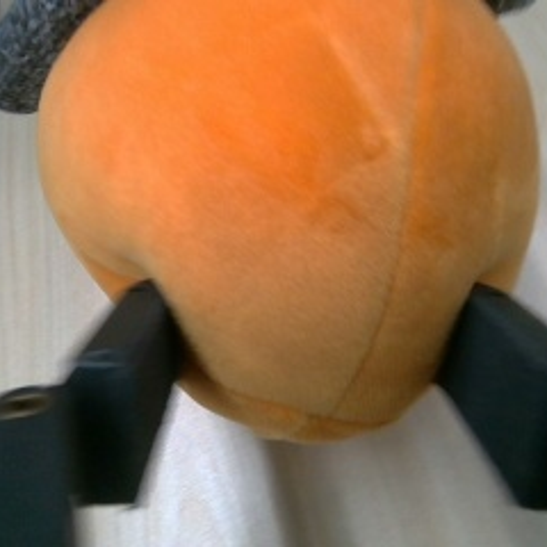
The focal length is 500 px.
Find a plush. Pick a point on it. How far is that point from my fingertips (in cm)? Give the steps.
Where the fingertips would meet: pixel (300, 302), depth ≈ 11.2 cm
Plush: pixel (292, 215), depth ≈ 7.1 cm
Forward = object depth − fingertip depth = 7.1 − 11.2 = -4.1 cm
Right of the fingertips ≈ -0.4 cm
Down from the fingertips ≈ -1.5 cm
Total distance = √(forward² + right² + down²) = √((-4.1)² + (-0.4)² + (-1.5)²) = 4.4 cm
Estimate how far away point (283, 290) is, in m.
0.074
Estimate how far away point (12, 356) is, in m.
0.182
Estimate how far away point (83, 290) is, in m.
0.192
